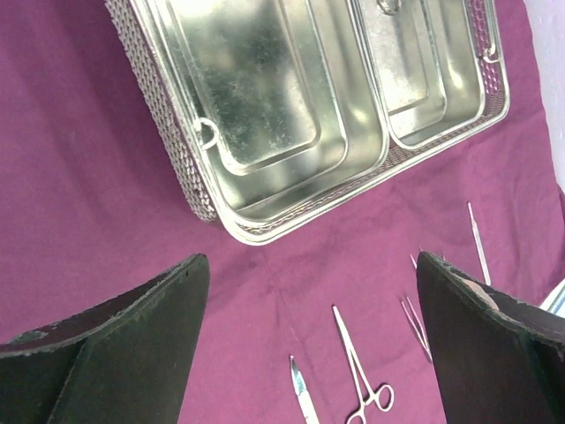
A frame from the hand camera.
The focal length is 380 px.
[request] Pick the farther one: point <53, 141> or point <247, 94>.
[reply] point <247, 94>
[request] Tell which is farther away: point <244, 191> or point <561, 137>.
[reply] point <561, 137>
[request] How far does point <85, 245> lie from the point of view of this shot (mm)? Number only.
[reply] 244
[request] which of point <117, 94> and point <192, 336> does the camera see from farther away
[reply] point <117, 94>
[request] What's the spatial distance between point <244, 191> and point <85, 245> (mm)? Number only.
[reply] 109
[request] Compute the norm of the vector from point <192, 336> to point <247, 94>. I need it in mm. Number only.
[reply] 205
